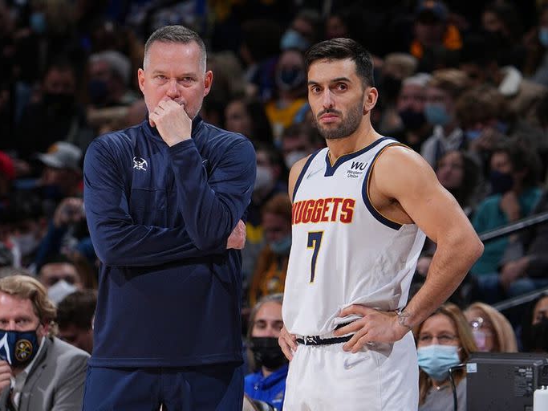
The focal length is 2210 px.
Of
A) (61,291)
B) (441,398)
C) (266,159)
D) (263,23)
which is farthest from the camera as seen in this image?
(263,23)

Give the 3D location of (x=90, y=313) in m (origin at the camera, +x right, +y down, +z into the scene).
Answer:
(-1.15, 0.67, 13.76)

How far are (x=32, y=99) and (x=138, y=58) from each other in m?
1.40

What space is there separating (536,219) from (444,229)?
8591 mm

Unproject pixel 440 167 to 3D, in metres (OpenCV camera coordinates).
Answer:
(1.41, -0.32, 18.74)

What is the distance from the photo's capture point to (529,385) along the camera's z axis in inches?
373

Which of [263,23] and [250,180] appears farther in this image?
[263,23]

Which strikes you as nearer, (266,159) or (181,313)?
(181,313)

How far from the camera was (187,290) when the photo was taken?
8.00 metres

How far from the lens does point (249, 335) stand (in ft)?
44.4

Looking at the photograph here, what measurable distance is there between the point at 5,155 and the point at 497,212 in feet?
23.1

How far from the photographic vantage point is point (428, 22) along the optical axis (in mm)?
24272

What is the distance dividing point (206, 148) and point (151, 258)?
2.33ft

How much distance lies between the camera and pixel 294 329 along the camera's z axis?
27.9ft

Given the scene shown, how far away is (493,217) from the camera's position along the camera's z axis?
1798 cm

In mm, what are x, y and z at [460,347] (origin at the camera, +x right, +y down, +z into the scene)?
(1030, 785, 12168)

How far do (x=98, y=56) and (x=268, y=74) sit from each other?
2.46 m

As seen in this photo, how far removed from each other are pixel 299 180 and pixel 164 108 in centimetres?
96

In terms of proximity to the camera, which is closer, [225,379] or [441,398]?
[225,379]

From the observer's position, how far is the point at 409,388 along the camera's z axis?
8.24 m

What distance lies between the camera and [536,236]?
17632mm

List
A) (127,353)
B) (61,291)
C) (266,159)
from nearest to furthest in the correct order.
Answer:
(127,353), (61,291), (266,159)

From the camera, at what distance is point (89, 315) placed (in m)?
13.8
